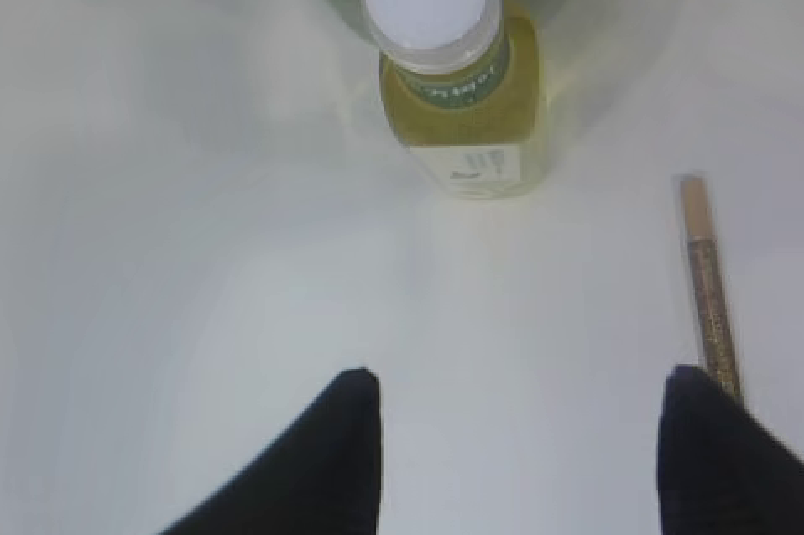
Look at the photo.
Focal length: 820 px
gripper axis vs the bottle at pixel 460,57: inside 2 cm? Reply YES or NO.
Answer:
NO.
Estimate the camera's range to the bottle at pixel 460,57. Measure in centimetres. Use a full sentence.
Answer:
The image puts the bottle at pixel 460,57 at a depth of 24.9 cm.
